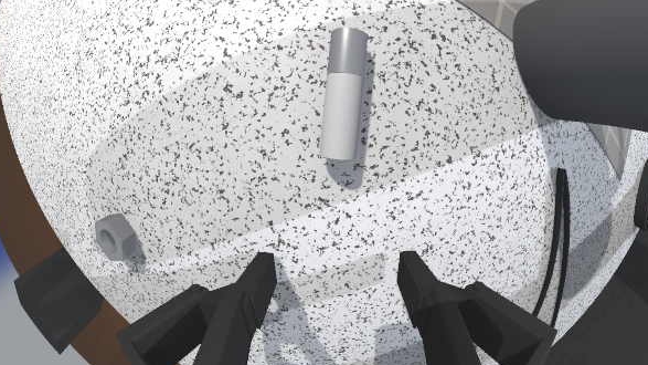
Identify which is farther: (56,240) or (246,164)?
(56,240)

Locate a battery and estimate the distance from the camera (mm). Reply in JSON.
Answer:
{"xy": [343, 94], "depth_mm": 82}

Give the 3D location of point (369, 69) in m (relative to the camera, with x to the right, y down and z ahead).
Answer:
(0.019, -0.047, 0.092)

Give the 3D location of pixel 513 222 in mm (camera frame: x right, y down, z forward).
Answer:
(109, 22, 108)

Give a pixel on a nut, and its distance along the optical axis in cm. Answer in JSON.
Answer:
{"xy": [120, 235], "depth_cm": 10.1}

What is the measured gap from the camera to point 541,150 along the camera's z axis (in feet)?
0.322

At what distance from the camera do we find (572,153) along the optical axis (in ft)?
0.319

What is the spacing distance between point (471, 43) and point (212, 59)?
0.120 m

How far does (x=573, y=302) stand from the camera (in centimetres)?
13.1

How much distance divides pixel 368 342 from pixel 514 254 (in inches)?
4.26

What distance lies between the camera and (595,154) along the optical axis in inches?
3.78

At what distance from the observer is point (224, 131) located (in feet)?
0.326

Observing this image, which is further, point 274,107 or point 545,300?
point 545,300

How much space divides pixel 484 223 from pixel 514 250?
3.8cm

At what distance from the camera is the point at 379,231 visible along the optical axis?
0.110 meters

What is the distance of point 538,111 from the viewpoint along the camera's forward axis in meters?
0.093

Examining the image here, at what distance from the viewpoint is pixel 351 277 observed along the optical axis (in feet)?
0.380

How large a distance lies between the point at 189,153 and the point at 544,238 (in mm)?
216
